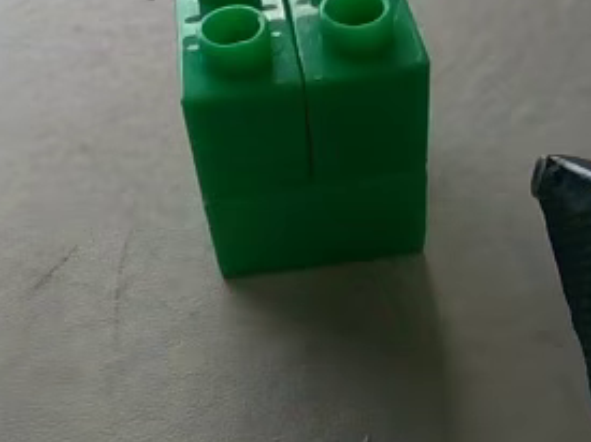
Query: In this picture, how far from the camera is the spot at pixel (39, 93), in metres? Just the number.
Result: 0.175
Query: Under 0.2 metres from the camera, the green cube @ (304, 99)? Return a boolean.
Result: true
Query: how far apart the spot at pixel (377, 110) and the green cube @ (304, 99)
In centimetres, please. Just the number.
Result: 1.0
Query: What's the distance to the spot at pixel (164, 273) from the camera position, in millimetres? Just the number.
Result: 141
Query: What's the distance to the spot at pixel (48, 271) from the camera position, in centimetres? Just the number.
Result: 14.3
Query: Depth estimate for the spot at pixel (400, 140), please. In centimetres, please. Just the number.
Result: 12.0
